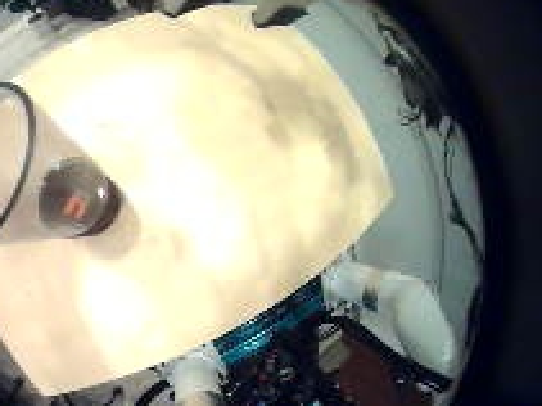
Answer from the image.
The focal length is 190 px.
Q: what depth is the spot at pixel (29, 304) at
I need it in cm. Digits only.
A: 11.3
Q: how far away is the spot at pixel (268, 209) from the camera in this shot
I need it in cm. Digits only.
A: 40.6
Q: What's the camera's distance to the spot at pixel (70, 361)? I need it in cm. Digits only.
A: 14.0
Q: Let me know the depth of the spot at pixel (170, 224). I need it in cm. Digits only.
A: 29.7
